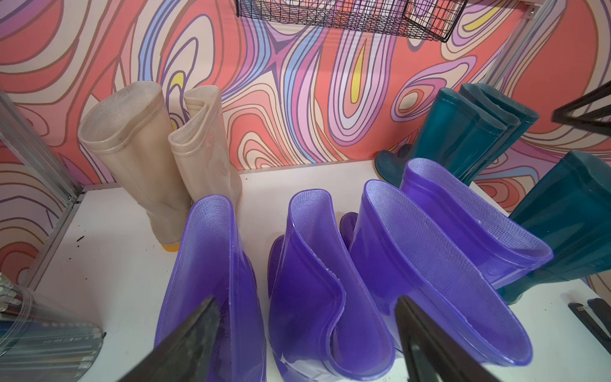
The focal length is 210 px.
**What's the approach distance from the fingertips to the beige boot near (126, 126)? In m, please. Tell me briefly.**
Roughly 0.205 m.

**Which way is the beige boot near (126, 126), left or right of the gripper jaws? Tell me briefly.**
Should be left.

**Determine the vertical component, in the gripper camera image, of the beige boot near (126, 126)'s offset from the gripper's pointing line. In m, please. Tell me briefly.**
0.033 m up in the tool frame.

